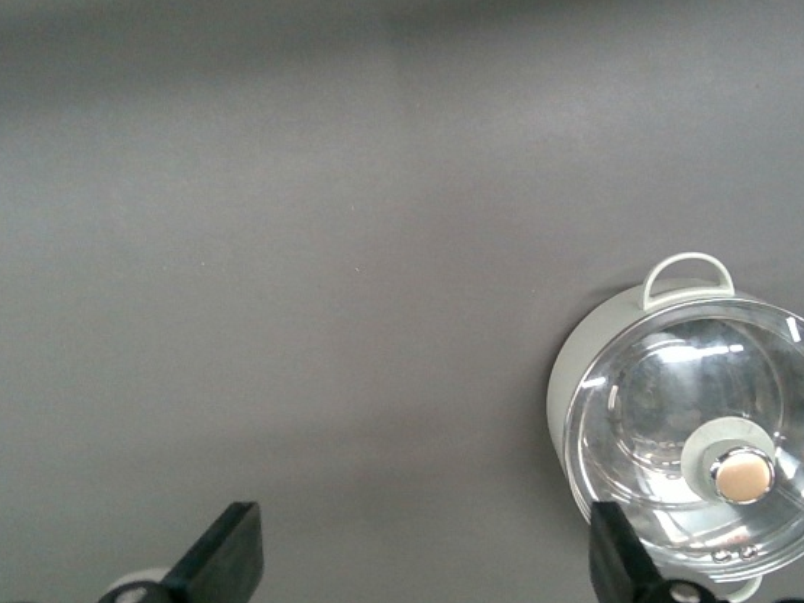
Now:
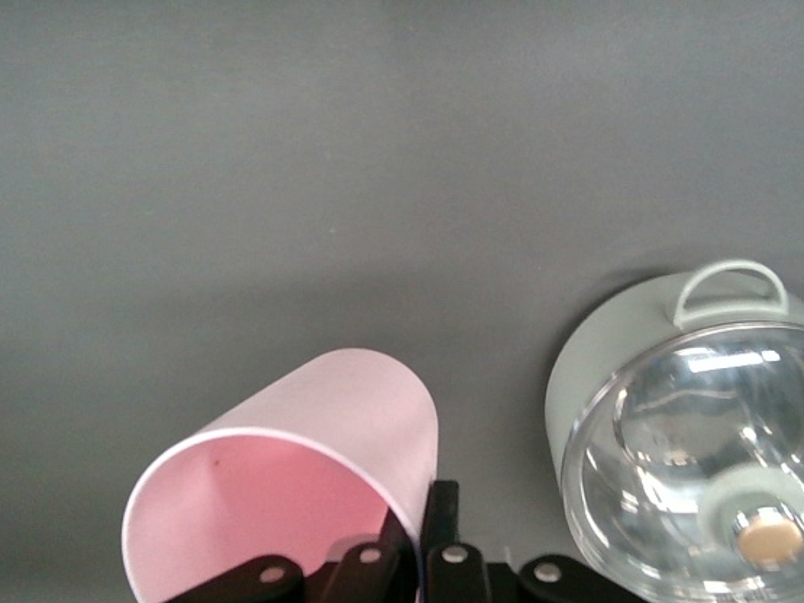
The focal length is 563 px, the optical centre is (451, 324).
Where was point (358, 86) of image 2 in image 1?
[377, 151]
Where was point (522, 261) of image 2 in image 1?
[517, 284]
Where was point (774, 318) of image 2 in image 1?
[722, 296]
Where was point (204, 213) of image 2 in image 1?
[251, 260]
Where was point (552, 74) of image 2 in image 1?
[530, 133]
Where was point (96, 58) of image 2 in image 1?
[170, 142]
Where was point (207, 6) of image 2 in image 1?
[259, 98]
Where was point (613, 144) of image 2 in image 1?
[584, 183]
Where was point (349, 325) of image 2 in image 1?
[373, 350]
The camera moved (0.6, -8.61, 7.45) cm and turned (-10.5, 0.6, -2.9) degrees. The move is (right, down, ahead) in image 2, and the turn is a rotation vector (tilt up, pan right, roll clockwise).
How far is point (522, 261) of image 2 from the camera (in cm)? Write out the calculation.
In image 1: (517, 284)
Lens distortion: small
Corrected for the turn = (517, 284) rotated by (10.5, -0.6, 2.9) degrees = (518, 181)
Disparity in y = 181 - 261 = -80 px
Pixels from centre = 181 - 324 = -143 px
Depth = (focal length · move down - pixels from centre · move ahead) / disparity = (563 · (-8.61) - (-143) · 7.45) / (-80) = (-4847.43 - (-1065.35)) / (-80) = -3782.08 / (-80) = 47.3 cm
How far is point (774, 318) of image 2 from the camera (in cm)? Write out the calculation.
In image 1: (722, 296)
Lens distortion: small
Corrected for the turn = (722, 296) rotated by (10.5, -0.6, 2.9) degrees = (725, 205)
Disparity in y = 205 - 318 = -113 px
Pixels from centre = 205 - 324 = -119 px
Depth = (focal length · move down - pixels from centre · move ahead) / disparity = (563 · (-8.61) - (-119) · 7.45) / (-113) = (-4847.43 - (-886.55)) / (-113) = -3960.88 / (-113) = 35.1 cm
